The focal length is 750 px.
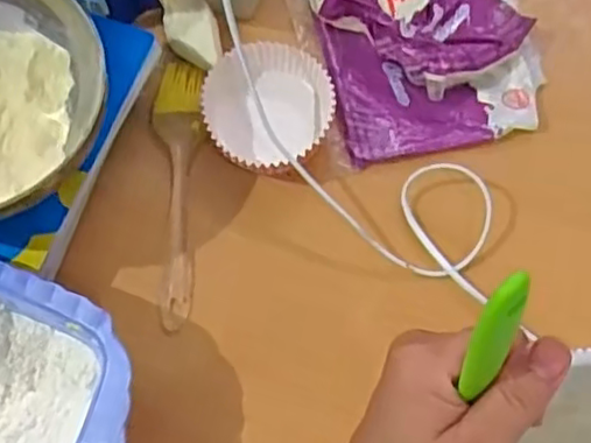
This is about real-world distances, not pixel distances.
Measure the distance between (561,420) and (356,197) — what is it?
0.207 meters

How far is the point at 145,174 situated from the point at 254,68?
0.362 ft

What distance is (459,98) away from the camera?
55.5 cm

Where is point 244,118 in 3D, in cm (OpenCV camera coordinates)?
(-3.7, -7.5, 54.4)

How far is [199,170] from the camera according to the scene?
54.6 cm

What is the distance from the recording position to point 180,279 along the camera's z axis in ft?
1.700

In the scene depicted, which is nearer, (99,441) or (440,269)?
(99,441)

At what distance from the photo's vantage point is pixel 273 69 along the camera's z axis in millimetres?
549

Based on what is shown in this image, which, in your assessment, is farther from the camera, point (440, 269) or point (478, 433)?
point (440, 269)

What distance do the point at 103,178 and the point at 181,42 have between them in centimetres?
12.1

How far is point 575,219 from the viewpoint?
1.764 feet

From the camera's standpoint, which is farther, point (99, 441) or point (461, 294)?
point (461, 294)

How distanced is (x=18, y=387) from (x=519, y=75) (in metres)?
0.413

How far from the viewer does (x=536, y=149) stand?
54.5 cm

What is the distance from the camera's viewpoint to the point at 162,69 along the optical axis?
1.873 ft

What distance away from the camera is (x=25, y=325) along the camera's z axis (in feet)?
1.554

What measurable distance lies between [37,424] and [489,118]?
0.371m

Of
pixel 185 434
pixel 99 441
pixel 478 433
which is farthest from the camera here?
pixel 185 434

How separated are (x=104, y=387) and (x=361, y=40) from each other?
12.46 inches

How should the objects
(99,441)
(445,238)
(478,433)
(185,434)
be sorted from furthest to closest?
(445,238) > (185,434) > (99,441) > (478,433)

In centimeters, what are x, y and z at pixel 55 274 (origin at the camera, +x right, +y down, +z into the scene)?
(-16.3, 3.6, 50.8)

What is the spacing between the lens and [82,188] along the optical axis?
50.9 centimetres

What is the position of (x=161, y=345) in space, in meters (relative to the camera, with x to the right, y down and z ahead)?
(-0.090, 0.083, 0.502)
